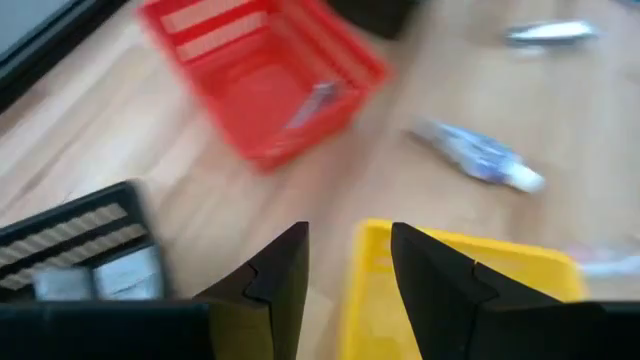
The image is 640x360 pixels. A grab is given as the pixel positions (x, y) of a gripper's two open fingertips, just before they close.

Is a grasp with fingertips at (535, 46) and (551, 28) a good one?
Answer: No

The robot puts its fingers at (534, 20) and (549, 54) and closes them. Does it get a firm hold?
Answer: Yes

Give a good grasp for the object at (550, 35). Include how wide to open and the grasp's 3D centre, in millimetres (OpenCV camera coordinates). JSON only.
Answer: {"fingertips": [[540, 23], [553, 52]], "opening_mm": 39, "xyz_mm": [216, -140, 308]}

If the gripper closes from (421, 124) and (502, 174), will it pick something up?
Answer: No

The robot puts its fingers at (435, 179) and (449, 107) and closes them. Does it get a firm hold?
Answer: Yes

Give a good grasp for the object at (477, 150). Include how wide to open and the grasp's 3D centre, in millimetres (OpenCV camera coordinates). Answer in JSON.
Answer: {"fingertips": [[436, 179], [483, 121]], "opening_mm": 71, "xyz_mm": [105, -26, 246]}

